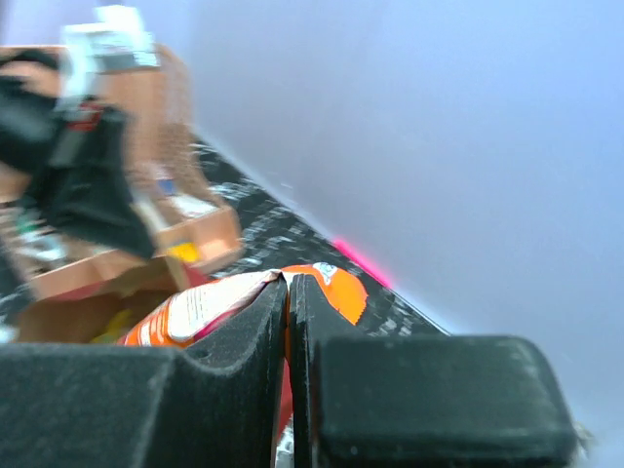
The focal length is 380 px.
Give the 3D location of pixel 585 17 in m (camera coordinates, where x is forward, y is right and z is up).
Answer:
(0.493, 0.354, 0.286)

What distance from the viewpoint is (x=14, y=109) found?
0.250m

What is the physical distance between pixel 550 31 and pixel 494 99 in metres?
0.107

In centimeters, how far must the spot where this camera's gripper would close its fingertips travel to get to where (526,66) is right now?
57.3

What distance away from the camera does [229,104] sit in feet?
2.970

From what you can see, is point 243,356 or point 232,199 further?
point 232,199

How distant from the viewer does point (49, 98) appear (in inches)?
10.43

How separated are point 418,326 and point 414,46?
522 mm

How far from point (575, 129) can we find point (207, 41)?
0.750 metres

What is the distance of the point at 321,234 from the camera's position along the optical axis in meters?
0.872

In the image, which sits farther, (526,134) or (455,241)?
(455,241)

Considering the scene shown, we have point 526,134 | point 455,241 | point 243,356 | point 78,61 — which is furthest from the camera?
point 455,241

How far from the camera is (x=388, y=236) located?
2.642ft

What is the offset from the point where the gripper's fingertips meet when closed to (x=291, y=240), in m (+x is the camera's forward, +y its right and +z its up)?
(0.681, -0.039, 0.011)

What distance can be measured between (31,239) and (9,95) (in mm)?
416

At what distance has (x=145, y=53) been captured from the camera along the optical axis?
0.268m

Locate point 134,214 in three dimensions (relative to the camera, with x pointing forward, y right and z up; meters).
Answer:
(0.304, -0.142, 0.019)

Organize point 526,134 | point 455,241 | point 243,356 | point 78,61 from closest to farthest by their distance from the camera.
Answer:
point 243,356, point 78,61, point 526,134, point 455,241

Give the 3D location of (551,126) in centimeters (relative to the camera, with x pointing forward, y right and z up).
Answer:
(56.1, 35.3, 16.5)

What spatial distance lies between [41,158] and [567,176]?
654 mm

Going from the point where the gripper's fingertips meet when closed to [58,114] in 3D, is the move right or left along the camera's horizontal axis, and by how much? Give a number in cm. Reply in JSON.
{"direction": "left", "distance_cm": 16.2}

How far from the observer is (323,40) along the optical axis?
27.74 inches

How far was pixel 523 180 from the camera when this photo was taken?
614mm

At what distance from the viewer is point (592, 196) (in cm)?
56.8

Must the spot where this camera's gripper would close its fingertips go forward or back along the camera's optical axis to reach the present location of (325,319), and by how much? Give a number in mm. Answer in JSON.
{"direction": "back", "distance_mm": 55}

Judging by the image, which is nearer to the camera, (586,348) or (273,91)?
(586,348)

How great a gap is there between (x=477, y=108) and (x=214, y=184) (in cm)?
55.9
